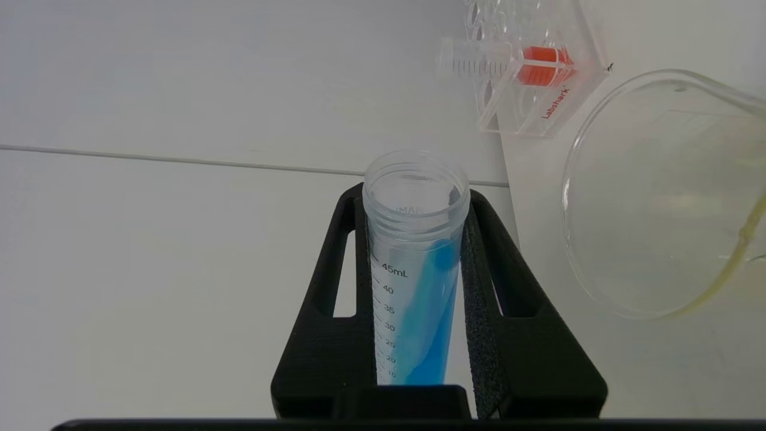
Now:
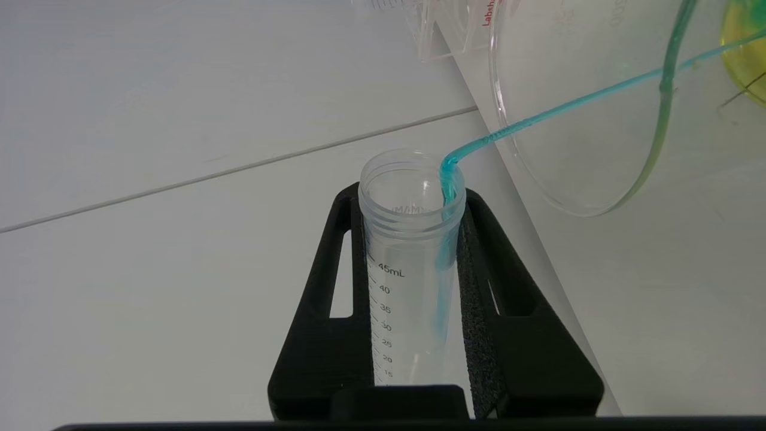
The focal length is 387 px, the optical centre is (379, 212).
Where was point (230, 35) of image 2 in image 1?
[305, 48]
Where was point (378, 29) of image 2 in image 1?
[438, 87]
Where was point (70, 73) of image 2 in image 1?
[149, 33]
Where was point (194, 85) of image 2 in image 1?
[258, 80]
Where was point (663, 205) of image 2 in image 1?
[669, 331]
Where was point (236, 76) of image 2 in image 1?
[298, 85]
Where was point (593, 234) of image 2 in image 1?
[590, 338]
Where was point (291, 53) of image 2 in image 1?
[354, 82]
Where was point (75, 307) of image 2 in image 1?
[72, 249]
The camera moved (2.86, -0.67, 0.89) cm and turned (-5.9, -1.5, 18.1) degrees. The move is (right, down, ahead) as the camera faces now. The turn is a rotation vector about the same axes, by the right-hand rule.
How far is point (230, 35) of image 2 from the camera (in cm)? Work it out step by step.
Same point in image 1: (305, 48)
Lens distortion: small
Without the rotation = (305, 48) rotated by (5.9, 1.5, -18.1) degrees = (257, 32)
Shift in x = 257 - 230 = 27 px
Pixels from centre = 257 - 379 = -122 px
Depth = (focal length * move right - pixels from centre * move ahead) / shift = (387 * 2.86 - (-122) * 0.89) / 27 = (1106.82 - (-108.58)) / 27 = 1215.4 / 27 = 45.0 cm
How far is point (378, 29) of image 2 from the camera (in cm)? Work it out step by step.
Same point in image 1: (438, 87)
Lens distortion: small
Without the rotation = (438, 87) rotated by (5.9, 1.5, -18.1) degrees = (401, 27)
Shift in x = 401 - 378 = 23 px
Pixels from centre = 401 - 379 = 22 px
Depth = (focal length * move right - pixels from centre * move ahead) / shift = (387 * 2.86 - 22 * 0.89) / 23 = (1106.82 - 19.58) / 23 = 1087.24 / 23 = 47.3 cm
